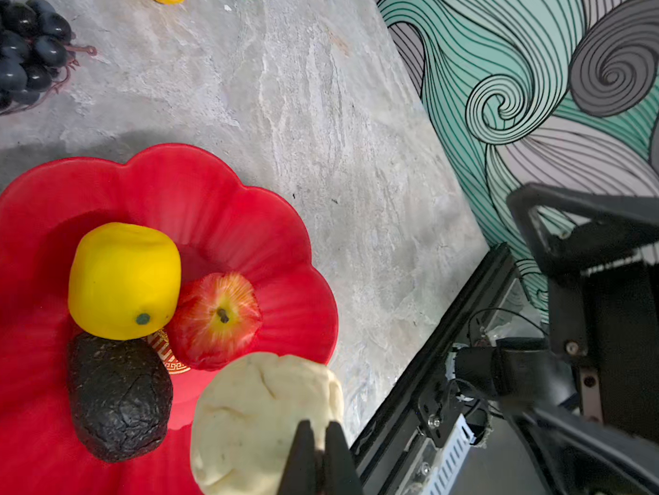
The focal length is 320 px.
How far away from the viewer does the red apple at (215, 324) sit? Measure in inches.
8.4

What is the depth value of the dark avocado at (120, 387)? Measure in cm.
18.7

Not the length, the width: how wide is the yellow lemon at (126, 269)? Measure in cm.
6.2

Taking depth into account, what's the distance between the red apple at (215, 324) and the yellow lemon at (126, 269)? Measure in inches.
2.4

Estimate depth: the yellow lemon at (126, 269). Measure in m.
0.184

